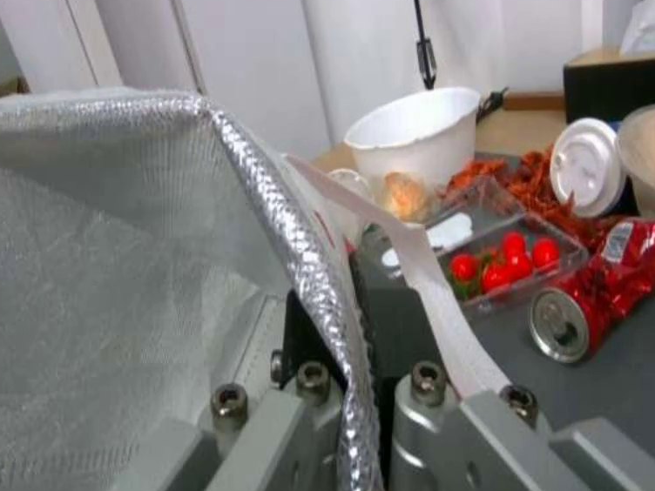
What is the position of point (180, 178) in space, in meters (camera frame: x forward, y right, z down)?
(0.147, -0.052, -0.018)

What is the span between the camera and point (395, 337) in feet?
0.375

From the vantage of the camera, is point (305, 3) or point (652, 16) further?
point (305, 3)

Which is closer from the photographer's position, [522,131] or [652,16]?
[652,16]

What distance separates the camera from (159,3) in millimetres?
1169

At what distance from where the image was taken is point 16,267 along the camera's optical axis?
157mm

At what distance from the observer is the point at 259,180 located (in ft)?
0.391

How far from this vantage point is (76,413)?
17.1 centimetres

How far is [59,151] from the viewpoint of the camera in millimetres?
144

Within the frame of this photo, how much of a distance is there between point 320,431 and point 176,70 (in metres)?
1.301

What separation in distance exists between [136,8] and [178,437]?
1348 mm

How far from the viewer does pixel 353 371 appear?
0.099 meters

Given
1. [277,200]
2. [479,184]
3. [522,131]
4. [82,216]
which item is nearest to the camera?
[277,200]

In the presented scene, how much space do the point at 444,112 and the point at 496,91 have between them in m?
0.262

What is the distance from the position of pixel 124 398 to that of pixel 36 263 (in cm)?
5.5

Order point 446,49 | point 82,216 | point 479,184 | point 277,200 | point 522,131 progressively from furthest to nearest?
1. point 446,49
2. point 522,131
3. point 479,184
4. point 82,216
5. point 277,200

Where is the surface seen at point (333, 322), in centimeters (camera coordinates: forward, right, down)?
(10.4, 0.1, 1.4)

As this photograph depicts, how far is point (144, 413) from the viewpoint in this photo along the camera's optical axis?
0.183 m

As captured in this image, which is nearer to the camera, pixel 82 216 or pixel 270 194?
pixel 270 194

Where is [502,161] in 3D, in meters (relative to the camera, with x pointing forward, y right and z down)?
(0.673, 0.271, -0.098)

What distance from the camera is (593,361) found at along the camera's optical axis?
366 mm

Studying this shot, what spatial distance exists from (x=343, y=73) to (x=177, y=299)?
1268 millimetres

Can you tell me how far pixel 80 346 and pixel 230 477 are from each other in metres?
0.135
